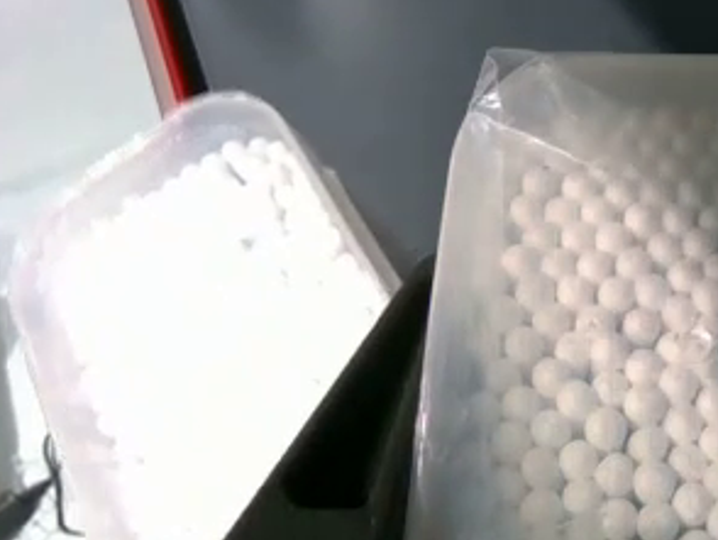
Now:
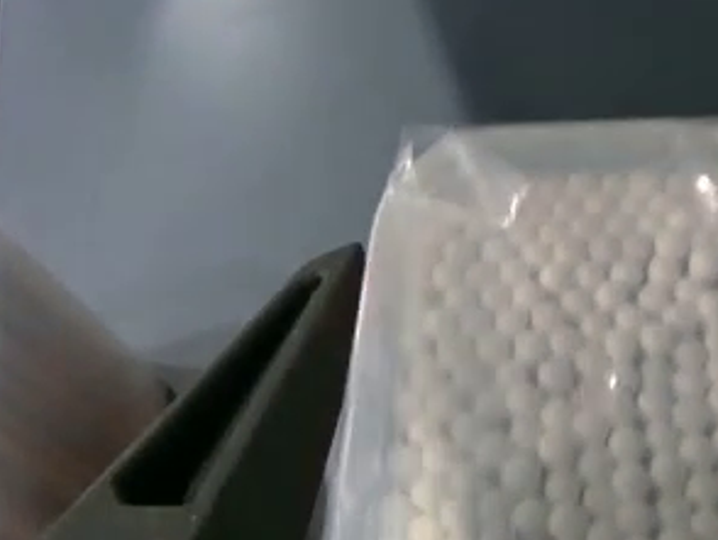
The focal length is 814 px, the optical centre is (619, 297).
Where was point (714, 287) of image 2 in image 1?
moved
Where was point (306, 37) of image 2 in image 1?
out of view
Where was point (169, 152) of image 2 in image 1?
[370, 99]
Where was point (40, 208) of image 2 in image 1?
hidden
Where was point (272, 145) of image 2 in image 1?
[454, 71]
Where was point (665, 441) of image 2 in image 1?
moved
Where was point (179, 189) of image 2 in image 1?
[390, 129]
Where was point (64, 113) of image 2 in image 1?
[272, 87]
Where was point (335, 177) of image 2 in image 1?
hidden
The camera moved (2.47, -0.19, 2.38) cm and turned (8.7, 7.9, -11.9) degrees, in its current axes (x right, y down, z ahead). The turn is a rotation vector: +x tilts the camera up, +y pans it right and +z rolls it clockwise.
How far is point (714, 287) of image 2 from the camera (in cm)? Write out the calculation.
In image 1: it moved, so can't triangulate
Depth by eye ≈ 10.5 cm
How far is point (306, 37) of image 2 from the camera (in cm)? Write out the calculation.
In image 1: out of view, so can't triangulate
Depth by eye ≈ 25.9 cm
